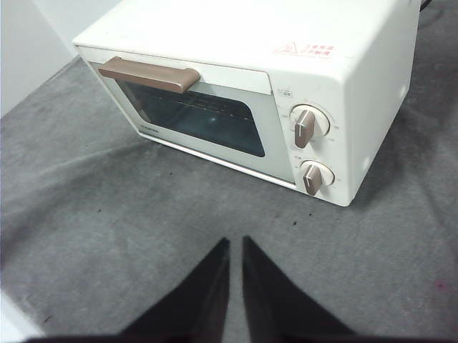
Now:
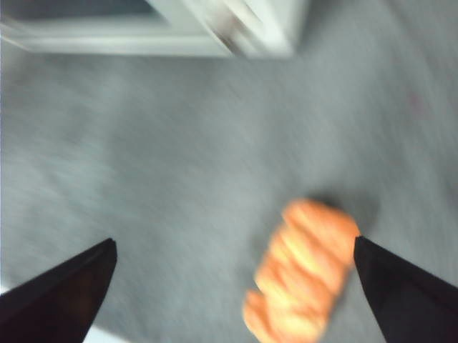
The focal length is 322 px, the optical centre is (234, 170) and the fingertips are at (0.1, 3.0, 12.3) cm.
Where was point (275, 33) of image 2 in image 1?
[343, 191]
